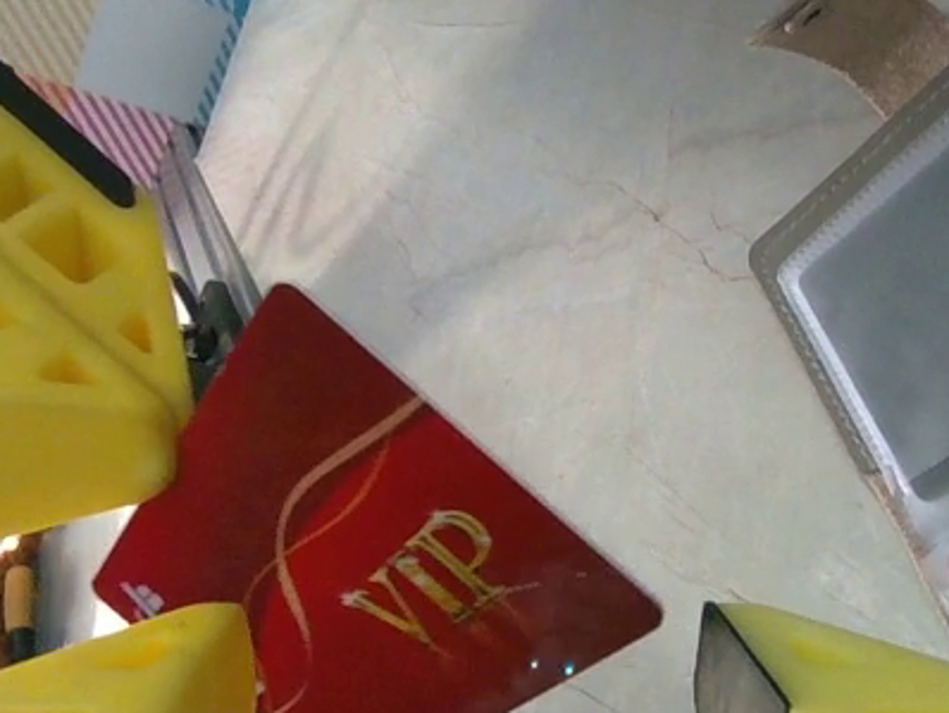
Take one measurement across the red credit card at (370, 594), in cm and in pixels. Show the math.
Actual size ≈ 5.3 cm
Opposite edges: (184, 432), (505, 712)
Size in pixels = √((505 − 184)² + (712 − 432)²) = 426 px
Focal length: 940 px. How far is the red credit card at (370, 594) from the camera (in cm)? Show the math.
Distance = focal length × actual size / size in pixels = 940 × 5.3 / 426 = 11.7 cm
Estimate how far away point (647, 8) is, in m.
0.268
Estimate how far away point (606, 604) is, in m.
0.102
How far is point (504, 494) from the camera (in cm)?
10.3
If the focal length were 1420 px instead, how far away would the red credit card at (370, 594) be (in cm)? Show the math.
Distance = focal length × actual size / size in pixels = 1420 × 5.3 / 426 = 17.7 cm
